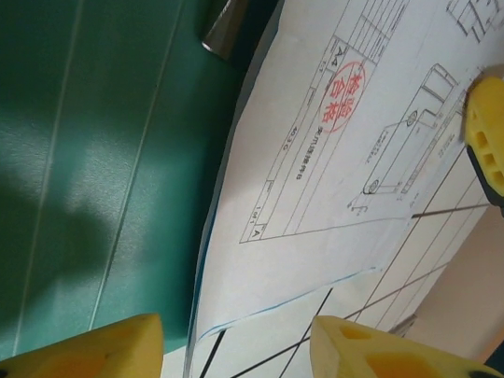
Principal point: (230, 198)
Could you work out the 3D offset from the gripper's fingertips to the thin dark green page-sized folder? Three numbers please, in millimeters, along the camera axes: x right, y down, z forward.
(-28, -53, -18)

